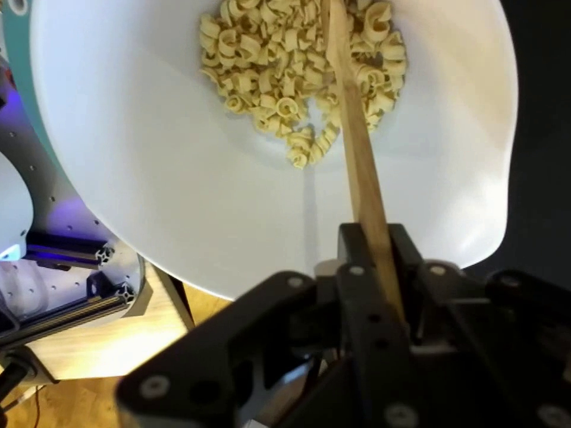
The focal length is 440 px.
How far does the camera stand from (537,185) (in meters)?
0.40

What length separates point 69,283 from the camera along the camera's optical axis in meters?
0.58

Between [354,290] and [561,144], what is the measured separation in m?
0.35

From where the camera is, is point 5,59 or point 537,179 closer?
point 537,179

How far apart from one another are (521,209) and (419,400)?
39.7cm

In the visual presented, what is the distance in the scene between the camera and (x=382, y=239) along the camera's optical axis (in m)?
0.15

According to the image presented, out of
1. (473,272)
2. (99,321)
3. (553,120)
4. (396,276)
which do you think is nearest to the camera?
(396,276)

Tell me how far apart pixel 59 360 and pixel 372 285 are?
0.71 m

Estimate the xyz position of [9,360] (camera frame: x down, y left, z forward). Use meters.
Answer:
(0.230, 0.433, 0.698)

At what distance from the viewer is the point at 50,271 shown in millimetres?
578

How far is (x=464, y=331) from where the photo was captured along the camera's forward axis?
9.3 centimetres

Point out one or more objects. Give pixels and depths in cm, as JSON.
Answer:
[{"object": "tilted spoon", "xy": [359, 155], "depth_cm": 17.3}]

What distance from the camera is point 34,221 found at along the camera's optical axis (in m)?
0.54

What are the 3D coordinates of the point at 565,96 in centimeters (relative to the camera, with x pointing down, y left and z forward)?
(-9.7, -23.1, 35.4)

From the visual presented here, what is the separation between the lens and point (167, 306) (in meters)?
0.57

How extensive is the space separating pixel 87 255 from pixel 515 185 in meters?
0.46

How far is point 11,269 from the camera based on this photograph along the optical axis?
1.945ft

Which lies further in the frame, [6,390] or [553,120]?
[6,390]
